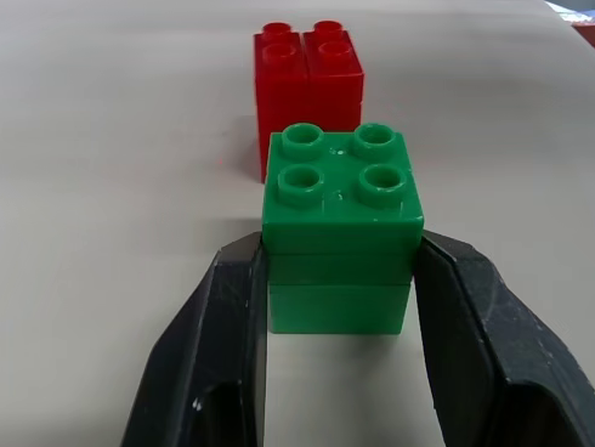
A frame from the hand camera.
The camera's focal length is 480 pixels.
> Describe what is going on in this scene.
Two dark gripper fingers are on either side of a stack of green toy bricks with round studs on top. Behind it, some red bricks stand on the same pale surface.
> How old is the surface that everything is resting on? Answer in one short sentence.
I can't tell its age from the photo.
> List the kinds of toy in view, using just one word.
Blocks
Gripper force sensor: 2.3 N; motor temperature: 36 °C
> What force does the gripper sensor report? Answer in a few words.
2.3 N
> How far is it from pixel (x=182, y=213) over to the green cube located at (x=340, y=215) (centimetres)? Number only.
6.2
